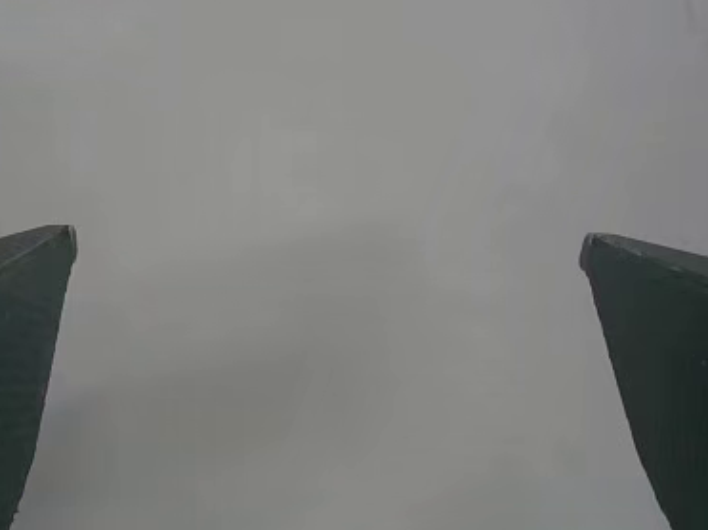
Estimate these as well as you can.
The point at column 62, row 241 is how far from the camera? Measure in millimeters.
93mm
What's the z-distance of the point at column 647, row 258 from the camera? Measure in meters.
0.09m
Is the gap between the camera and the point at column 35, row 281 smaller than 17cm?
yes
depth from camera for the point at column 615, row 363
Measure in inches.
4in
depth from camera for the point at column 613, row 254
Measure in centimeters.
10cm
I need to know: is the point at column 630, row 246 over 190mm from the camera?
no
